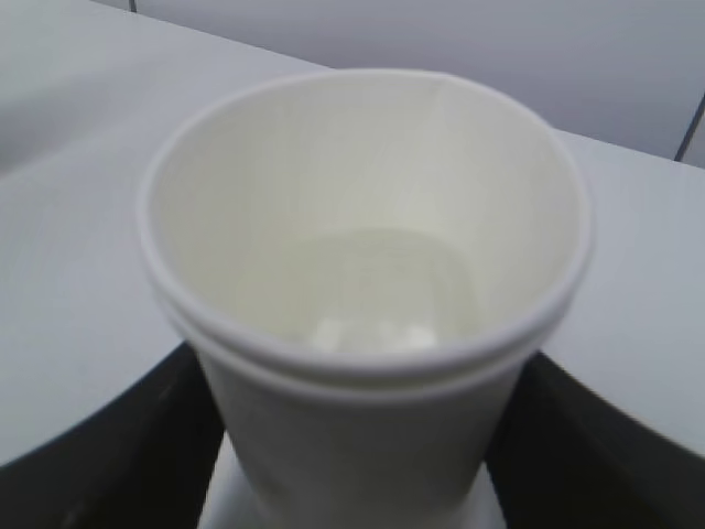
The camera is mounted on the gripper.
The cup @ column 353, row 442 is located 4.7 cm from the end effector's fingertips.
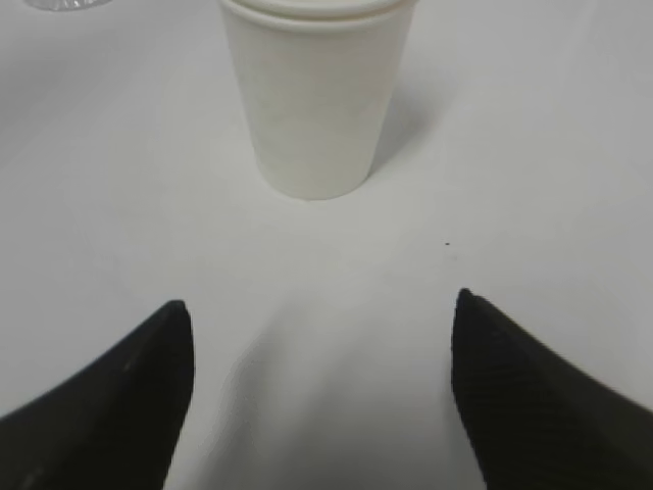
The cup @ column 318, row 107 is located 8.0 cm from the end effector's fingertips.
